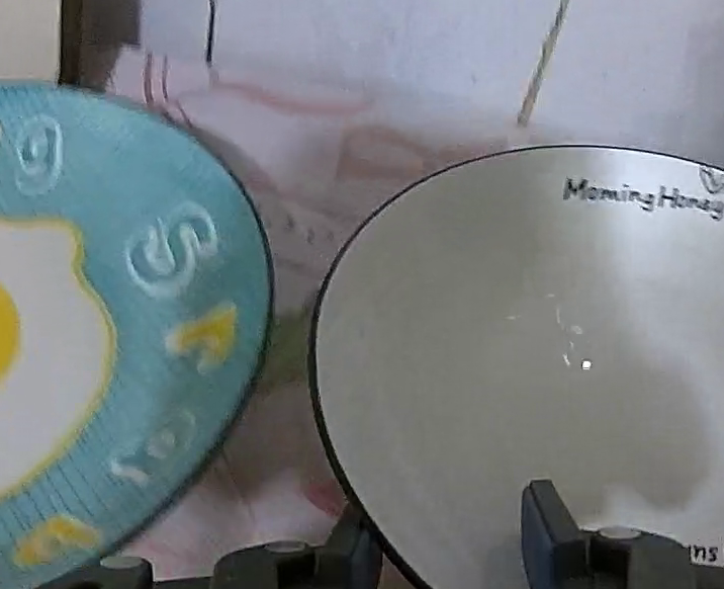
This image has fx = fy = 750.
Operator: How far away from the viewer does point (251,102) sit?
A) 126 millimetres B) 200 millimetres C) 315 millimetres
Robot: C
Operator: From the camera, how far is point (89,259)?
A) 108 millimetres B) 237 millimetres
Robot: B
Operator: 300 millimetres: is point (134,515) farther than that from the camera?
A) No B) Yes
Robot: A
